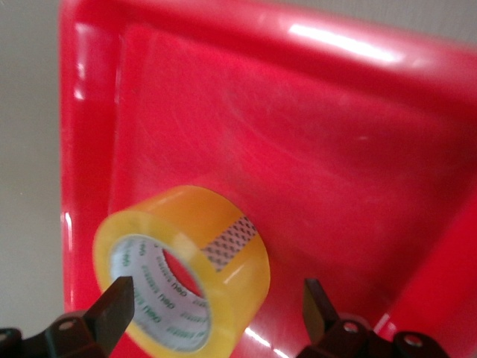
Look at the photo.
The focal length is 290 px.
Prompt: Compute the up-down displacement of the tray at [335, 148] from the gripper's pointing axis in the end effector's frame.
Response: 7.7 cm up

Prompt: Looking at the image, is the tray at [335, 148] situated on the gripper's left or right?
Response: right

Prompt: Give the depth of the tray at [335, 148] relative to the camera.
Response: 14.6 cm

